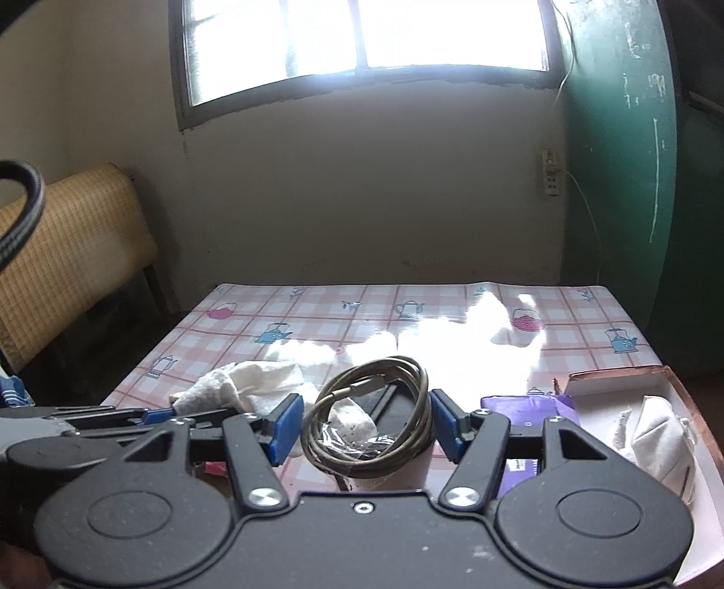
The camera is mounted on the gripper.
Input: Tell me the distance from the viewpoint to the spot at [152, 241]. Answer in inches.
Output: That's 43.0 in.
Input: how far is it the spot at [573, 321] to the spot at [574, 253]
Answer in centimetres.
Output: I'd say 72.2 cm.
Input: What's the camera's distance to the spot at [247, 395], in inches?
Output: The camera is 7.5 in from the spot at [247, 395].
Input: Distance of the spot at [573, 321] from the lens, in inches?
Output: It's roughly 19.3 in from the lens.
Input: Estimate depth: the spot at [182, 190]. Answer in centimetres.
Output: Estimated at 115.0 cm.
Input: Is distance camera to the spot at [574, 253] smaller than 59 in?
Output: yes
